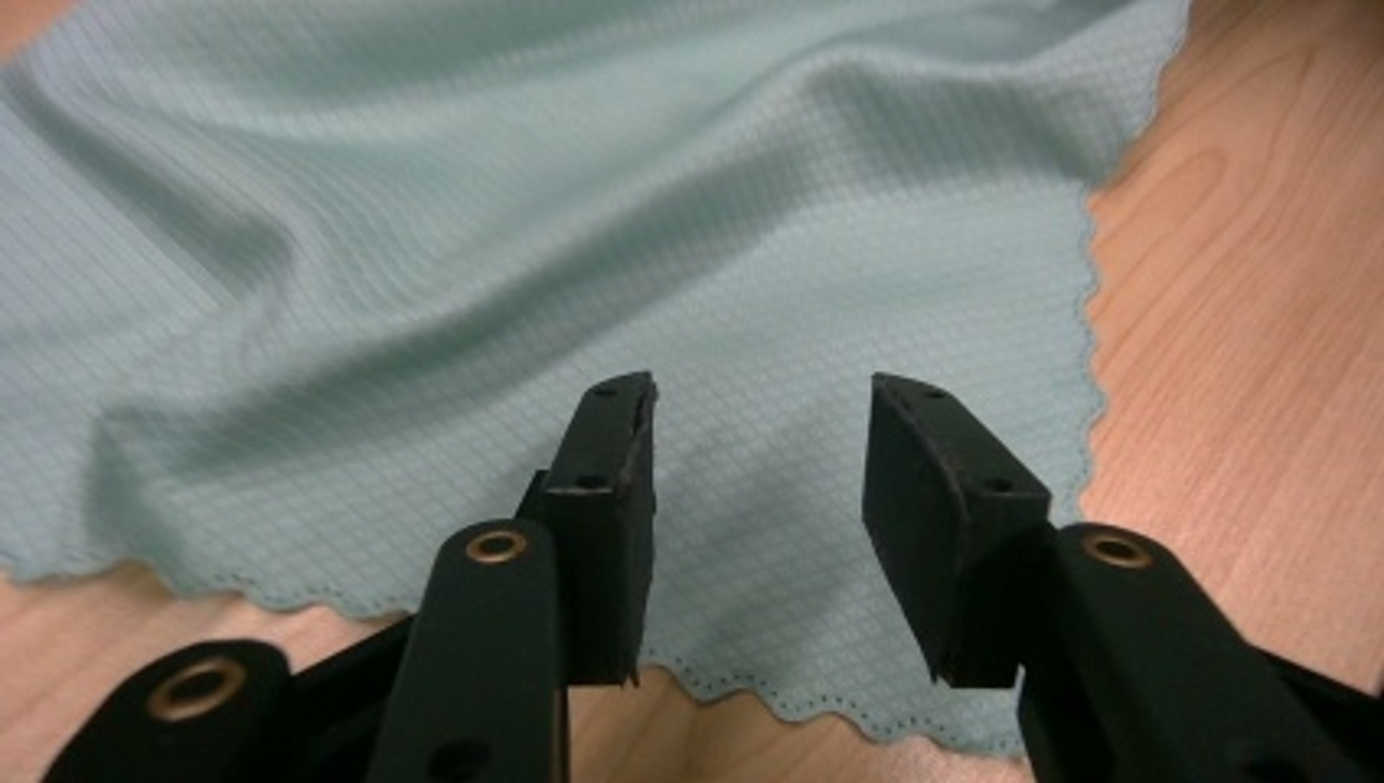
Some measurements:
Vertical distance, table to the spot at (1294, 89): 0.0 inches.
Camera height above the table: 4.6 inches.
